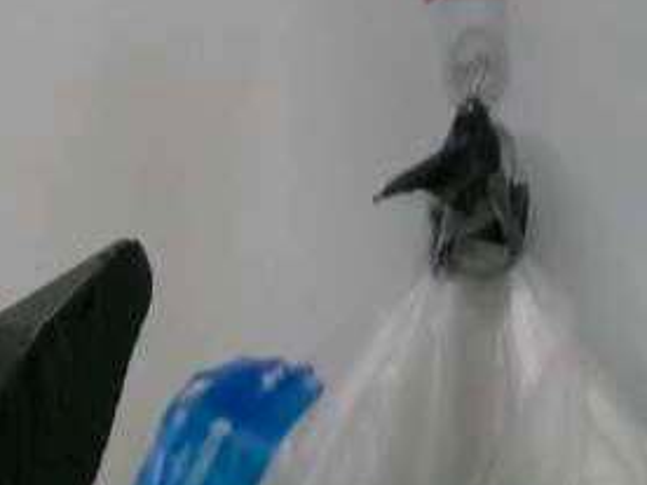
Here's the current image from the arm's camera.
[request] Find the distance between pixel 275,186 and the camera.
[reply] 517 mm
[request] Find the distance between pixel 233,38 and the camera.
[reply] 544 mm
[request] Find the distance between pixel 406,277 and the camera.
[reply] 451 mm
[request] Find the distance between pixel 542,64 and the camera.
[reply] 403 mm
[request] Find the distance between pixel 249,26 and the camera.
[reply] 535 mm
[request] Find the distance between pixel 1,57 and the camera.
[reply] 722 mm
